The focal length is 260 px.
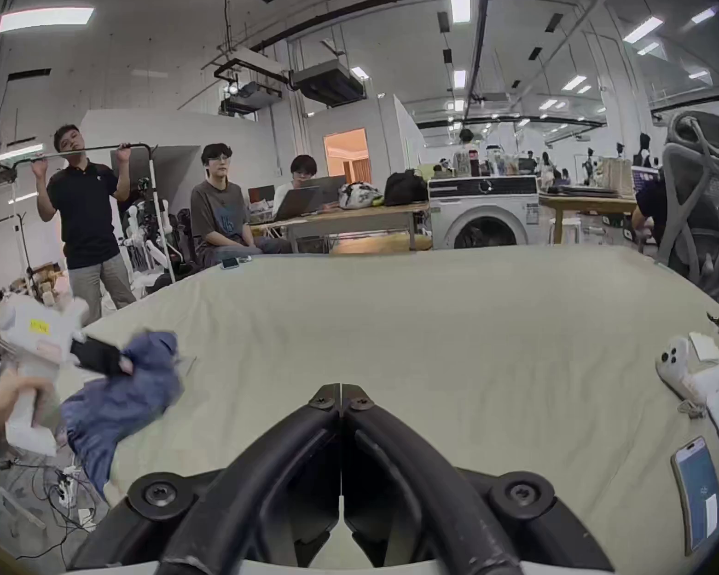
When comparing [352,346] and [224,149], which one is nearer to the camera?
[352,346]

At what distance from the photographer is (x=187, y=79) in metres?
4.031

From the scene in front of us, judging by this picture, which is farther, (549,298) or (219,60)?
(219,60)

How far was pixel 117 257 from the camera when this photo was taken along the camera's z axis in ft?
3.868

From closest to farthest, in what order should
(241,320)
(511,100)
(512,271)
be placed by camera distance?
(241,320) < (512,271) < (511,100)

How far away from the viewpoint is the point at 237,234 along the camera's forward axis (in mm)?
1692

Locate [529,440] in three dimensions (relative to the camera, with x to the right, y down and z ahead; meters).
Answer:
(0.189, 0.169, 0.218)

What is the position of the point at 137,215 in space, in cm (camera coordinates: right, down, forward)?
(-254.1, -79.8, 220.6)

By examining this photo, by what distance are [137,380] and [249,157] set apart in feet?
19.850

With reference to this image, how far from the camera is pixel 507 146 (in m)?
6.085

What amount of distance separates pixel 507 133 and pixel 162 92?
9.158m

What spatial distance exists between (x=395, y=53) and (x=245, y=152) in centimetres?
512.6

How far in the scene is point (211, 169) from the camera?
4.757ft

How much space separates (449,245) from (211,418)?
4.282 feet

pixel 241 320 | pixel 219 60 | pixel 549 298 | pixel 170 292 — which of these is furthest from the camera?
pixel 219 60

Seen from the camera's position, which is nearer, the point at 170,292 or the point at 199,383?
the point at 199,383

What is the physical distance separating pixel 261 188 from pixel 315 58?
3.986 metres

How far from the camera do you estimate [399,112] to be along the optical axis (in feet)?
17.874

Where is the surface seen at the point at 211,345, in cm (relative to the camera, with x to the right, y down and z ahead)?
(-31.2, 12.7, 49.2)

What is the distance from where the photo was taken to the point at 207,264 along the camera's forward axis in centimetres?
157.7

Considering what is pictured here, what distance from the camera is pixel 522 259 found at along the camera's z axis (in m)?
0.785

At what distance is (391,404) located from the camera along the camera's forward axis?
1.035 feet

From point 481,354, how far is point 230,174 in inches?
225.17
